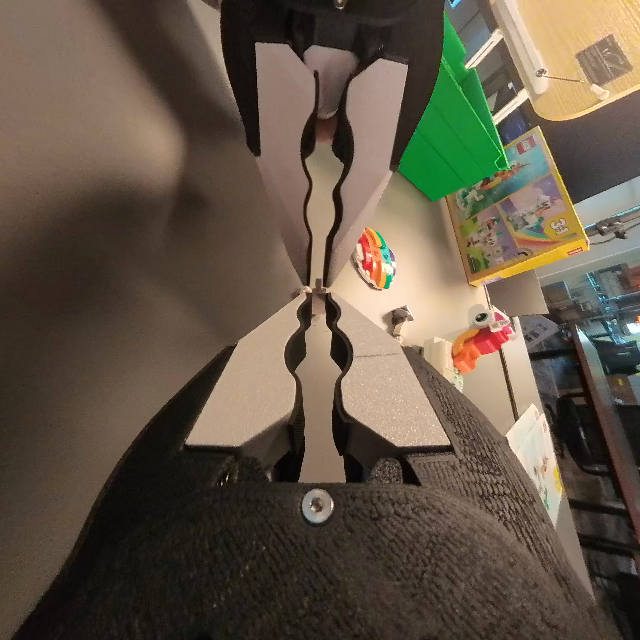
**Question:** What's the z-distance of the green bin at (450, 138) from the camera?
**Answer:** 32.1 cm from the camera.

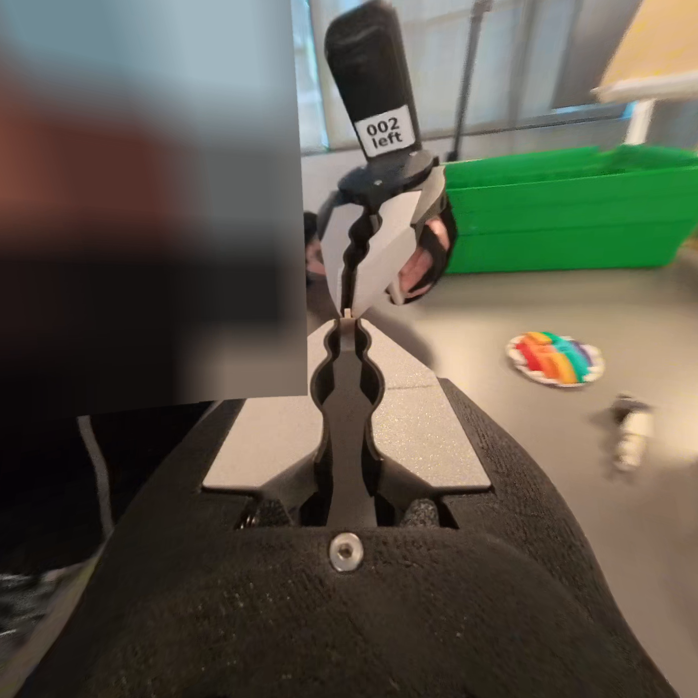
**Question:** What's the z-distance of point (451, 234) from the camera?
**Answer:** 24.8 cm from the camera.

